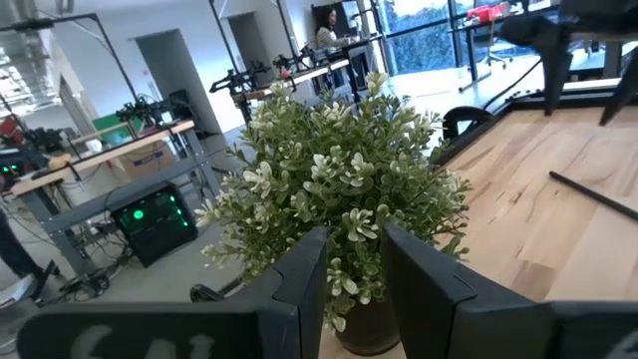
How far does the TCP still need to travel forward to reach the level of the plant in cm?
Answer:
roughly 7.6 cm
